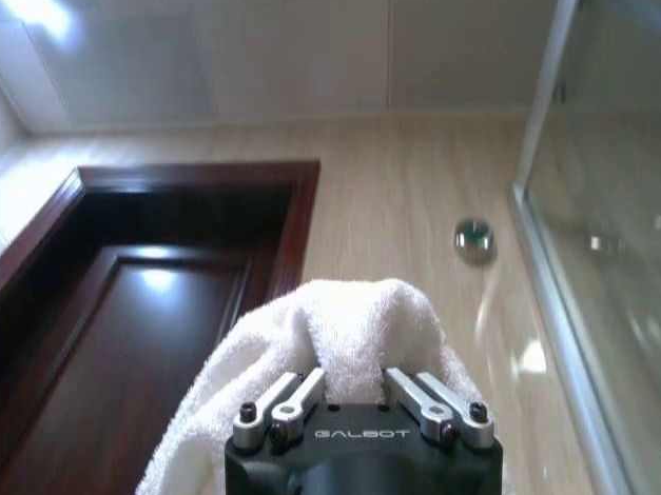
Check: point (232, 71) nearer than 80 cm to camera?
no
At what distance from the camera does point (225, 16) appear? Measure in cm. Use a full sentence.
Point (225, 16) is at a depth of 98.6 cm.
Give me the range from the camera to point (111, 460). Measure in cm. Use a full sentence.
Measured from the camera, point (111, 460) is 68.4 cm away.
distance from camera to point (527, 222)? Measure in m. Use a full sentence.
The z-distance from the camera to point (527, 222) is 0.761 m.
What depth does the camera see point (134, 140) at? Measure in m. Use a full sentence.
The camera is separated from point (134, 140) by 1.151 m.
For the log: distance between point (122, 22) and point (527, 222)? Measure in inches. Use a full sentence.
The distance of point (122, 22) from point (527, 222) is about 46.7 in.
